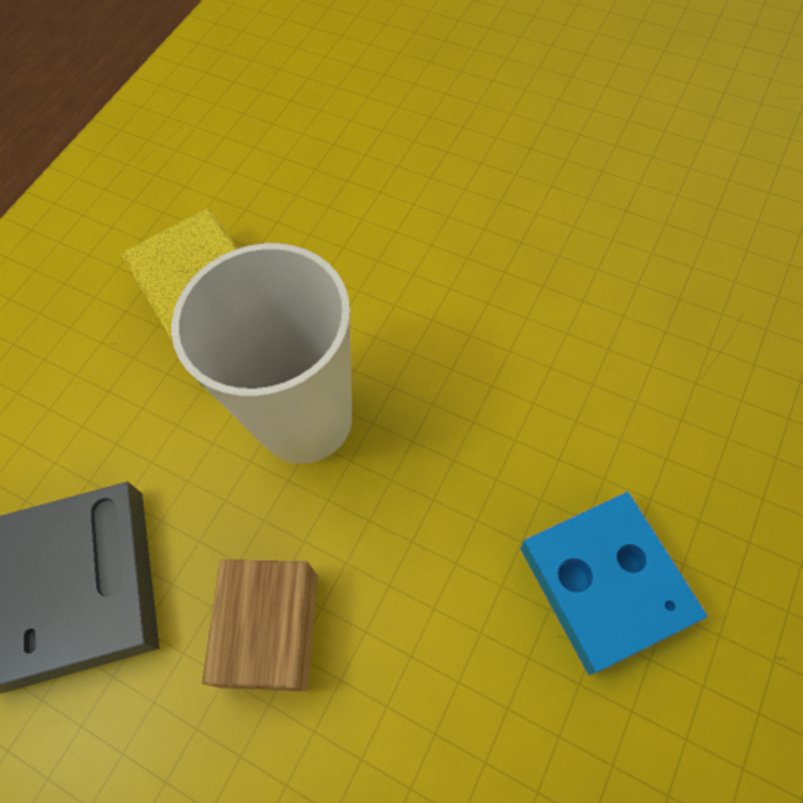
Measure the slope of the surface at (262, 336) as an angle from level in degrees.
Approximately 84°

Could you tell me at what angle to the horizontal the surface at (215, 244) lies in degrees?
Approximately 0°

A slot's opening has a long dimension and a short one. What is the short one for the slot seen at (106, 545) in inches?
Approximately 0.5 inches

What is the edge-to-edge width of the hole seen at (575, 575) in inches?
Approximately 0.6 inches

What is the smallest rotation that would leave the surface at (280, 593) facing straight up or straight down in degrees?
Approximately 0°

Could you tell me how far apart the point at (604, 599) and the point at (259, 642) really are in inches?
Approximately 6.0 inches

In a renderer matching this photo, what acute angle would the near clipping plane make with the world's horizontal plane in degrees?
Approximately 26°

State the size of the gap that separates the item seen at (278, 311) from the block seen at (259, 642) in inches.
Approximately 2.2 inches

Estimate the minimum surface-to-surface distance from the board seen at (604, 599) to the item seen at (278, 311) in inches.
Approximately 4.1 inches

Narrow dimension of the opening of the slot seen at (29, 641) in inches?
Approximately 0.2 inches

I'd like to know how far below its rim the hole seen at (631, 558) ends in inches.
Approximately 0.6 inches

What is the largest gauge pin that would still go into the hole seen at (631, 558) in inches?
Approximately 0.5 inches

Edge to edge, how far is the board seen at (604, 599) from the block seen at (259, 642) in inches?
Approximately 3.9 inches

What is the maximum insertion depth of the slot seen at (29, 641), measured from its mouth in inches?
Approximately 0.2 inches

